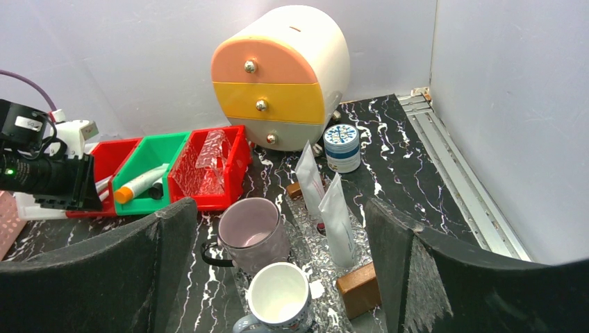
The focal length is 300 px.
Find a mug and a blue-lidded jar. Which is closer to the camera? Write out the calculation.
Mug: at (278, 291), depth ≈ 33.6 cm
Blue-lidded jar: at (340, 135), depth ≈ 54.3 cm
Compare the depths: 33.6 < 54.3
Closer to the camera: mug
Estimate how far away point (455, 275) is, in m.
0.07
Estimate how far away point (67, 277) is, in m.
0.06
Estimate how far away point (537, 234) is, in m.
0.40
